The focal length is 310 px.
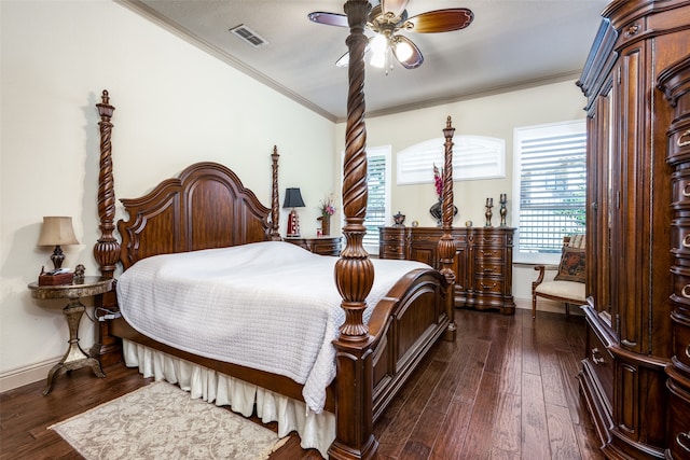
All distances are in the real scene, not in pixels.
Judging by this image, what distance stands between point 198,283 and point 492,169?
12.9 ft

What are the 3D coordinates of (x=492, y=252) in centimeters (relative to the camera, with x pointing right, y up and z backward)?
(186, -29, -395)

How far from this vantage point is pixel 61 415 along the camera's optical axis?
72.2 inches

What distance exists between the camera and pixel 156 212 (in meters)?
2.76

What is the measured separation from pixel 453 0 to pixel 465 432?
3.14 metres

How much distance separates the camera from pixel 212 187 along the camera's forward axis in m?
3.25

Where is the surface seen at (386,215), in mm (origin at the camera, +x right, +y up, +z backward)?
(687, 232, -5160)

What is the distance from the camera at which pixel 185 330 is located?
1919 mm

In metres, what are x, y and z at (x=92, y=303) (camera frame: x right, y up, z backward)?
(-2.01, -0.58, -2.48)

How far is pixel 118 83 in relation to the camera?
260cm

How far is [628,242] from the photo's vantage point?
1360mm

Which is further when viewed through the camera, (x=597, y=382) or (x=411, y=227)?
(x=411, y=227)

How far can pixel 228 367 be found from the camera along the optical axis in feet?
5.83

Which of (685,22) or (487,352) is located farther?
(487,352)

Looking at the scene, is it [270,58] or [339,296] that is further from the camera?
[270,58]

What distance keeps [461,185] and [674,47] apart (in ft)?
10.7

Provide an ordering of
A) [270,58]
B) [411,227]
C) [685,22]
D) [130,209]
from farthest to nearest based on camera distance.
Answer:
1. [411,227]
2. [270,58]
3. [130,209]
4. [685,22]

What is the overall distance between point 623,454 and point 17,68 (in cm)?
407

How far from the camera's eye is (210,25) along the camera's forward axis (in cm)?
295

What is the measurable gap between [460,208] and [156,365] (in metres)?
3.99

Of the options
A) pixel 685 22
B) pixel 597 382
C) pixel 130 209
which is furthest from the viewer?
pixel 130 209

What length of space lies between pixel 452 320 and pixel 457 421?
1347 mm

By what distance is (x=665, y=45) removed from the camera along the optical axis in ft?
4.22
